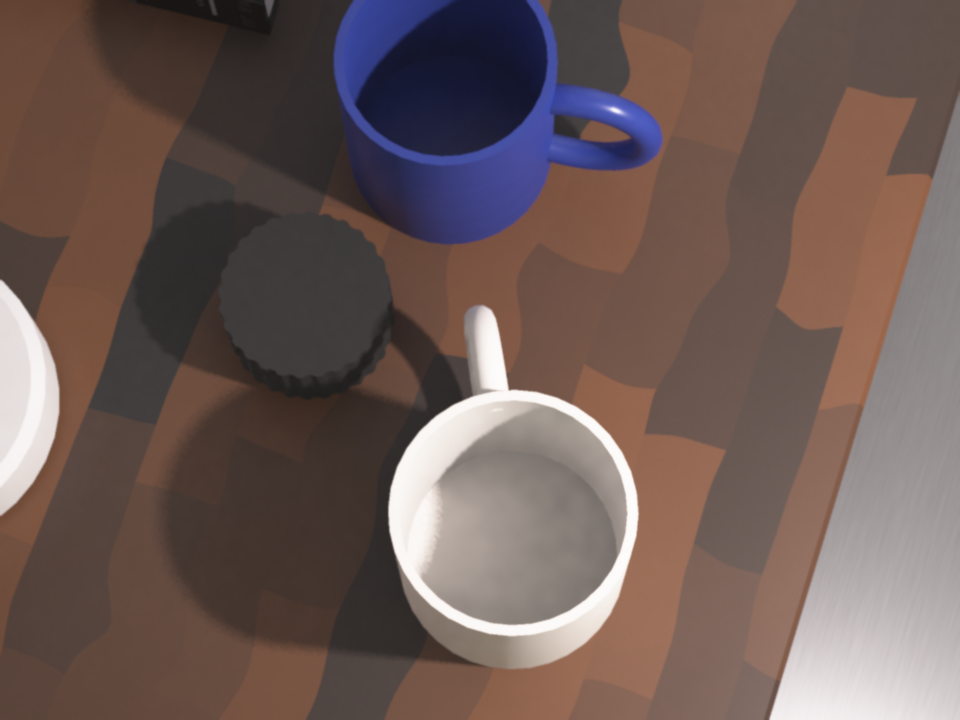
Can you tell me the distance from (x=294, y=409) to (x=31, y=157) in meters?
0.130

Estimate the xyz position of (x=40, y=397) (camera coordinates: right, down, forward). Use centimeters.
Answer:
(-14.4, 1.2, 84.1)

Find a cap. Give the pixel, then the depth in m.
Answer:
(307, 305), 0.849 m

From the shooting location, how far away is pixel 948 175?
5.900 feet

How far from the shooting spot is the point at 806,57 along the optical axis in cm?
90.2

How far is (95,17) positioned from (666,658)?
301 mm

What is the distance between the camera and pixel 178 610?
856mm

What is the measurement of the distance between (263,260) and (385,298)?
43 millimetres

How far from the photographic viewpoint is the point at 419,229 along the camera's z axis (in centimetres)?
87.5

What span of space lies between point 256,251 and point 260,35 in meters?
0.094

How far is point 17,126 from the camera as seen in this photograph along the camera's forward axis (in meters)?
0.898

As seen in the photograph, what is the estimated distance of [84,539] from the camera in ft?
2.829

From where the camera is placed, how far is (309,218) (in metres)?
0.856

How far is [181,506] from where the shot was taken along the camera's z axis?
86.5 centimetres

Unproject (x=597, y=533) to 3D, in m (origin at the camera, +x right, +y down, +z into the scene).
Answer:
(0.039, 0.058, 0.857)
